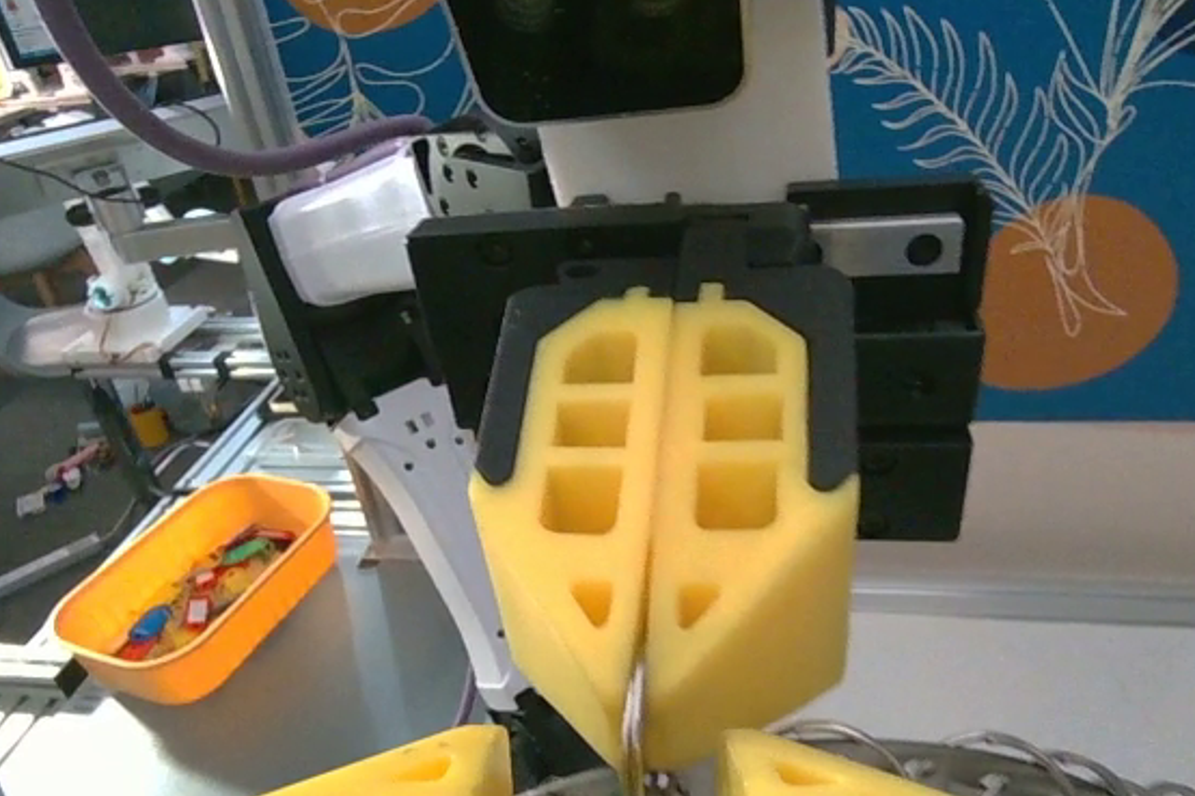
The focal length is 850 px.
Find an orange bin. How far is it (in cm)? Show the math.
Pixel: (95, 615)
Edges: (100, 681), (313, 485)
Size in pixels = √((313 − 100)² + (681 − 485)²) = 289 px
Real size ≈ 24.8 cm
Depth = focal length × real size ÷ size in pixels = 850 × 24.8 ÷ 289 = 72.9 cm
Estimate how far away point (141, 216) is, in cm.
80.2
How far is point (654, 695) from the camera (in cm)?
9.3
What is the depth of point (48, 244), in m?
3.00
